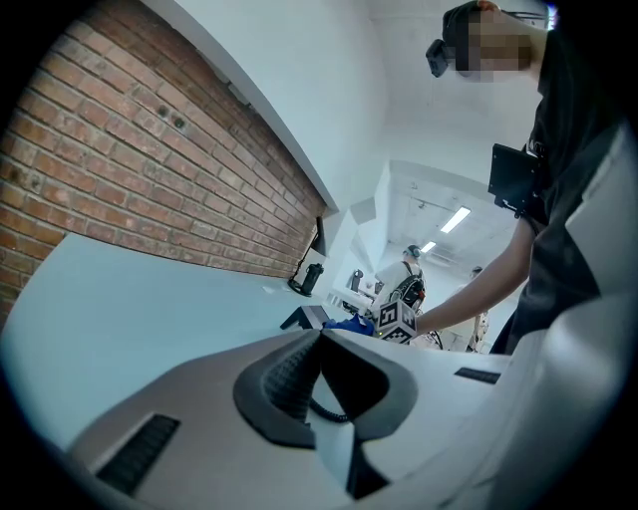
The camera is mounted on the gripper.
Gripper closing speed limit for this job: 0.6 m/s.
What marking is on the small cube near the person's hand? Black-and-white square marker patterns
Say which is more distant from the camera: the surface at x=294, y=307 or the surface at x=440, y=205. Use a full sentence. Seen from the camera, of the surface at x=294, y=307 and the surface at x=440, y=205 the further one is the surface at x=440, y=205.
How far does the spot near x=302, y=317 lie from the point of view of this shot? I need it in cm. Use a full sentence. From the viewpoint of this photo, the spot near x=302, y=317 is 40 cm away.
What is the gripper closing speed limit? 0.6 m/s
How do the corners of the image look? Dark, with heavy vignetting
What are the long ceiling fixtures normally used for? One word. Lighting
